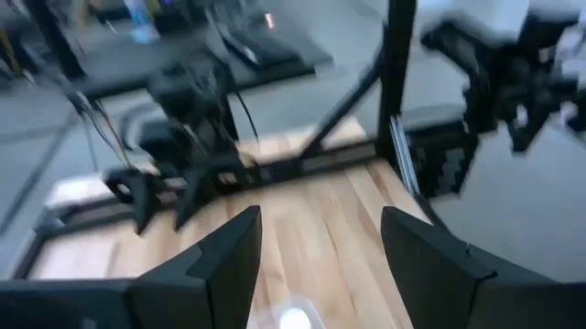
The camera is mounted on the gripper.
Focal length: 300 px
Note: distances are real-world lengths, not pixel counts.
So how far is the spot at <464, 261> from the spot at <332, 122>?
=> 54.6 cm
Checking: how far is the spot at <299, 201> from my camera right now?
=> 58.9 cm
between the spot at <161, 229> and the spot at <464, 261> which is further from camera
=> the spot at <161, 229>
